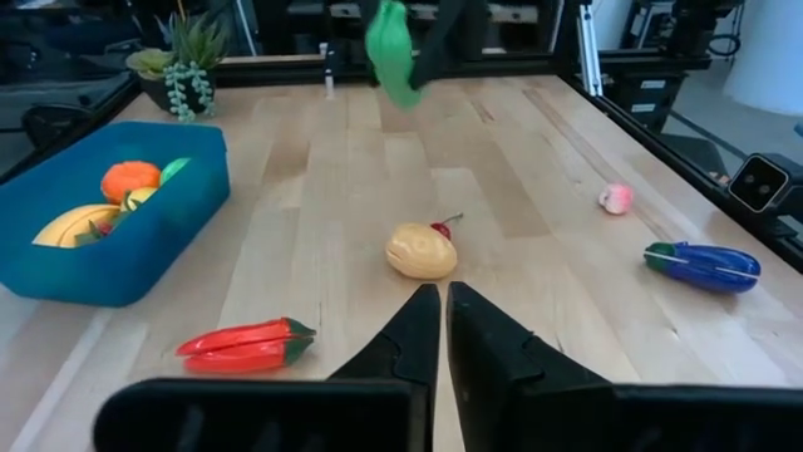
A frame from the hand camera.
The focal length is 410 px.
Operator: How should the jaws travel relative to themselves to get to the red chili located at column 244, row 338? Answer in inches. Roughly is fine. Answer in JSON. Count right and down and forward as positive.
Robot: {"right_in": -4, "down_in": 4, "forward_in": 4}
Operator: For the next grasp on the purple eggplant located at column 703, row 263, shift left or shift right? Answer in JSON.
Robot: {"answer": "right"}
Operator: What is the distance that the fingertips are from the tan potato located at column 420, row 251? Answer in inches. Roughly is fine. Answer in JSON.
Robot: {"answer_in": 8}
